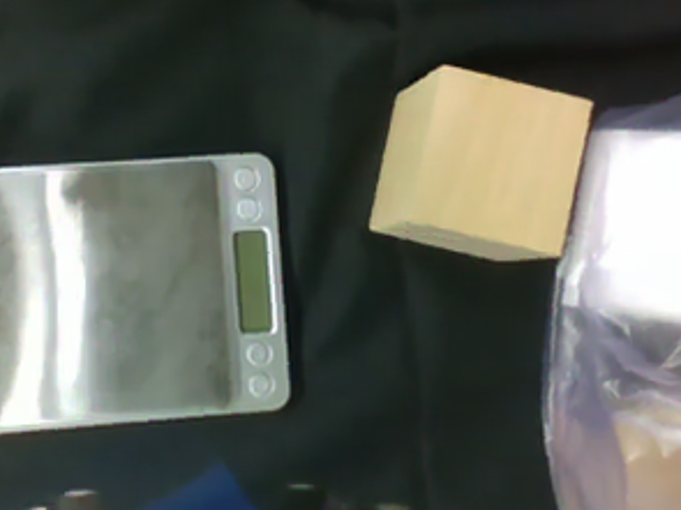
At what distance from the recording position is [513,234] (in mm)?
397

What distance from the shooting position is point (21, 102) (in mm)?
414

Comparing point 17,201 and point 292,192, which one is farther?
point 292,192

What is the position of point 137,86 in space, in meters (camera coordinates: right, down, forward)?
(-0.084, -0.070, 0.424)

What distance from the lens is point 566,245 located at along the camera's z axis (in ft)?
1.371

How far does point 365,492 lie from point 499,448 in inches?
2.32

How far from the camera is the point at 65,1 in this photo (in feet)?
1.377

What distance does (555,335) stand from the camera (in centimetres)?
42.4

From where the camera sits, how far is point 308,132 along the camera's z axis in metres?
0.438

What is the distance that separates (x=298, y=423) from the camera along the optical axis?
432mm

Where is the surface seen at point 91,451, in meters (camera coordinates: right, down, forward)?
(-0.100, 0.079, 0.413)

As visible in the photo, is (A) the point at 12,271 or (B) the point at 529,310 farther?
(B) the point at 529,310

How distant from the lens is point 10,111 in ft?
1.354

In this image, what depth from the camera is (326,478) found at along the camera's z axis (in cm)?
43.4

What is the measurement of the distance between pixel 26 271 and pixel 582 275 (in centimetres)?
21.4

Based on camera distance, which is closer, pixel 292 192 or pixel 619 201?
pixel 619 201

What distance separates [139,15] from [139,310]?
123mm

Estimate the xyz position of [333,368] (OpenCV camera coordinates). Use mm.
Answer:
(-3, 47, 437)

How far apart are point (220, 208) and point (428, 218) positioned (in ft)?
0.284

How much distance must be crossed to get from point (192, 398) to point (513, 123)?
164 millimetres

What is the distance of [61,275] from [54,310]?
1.4cm
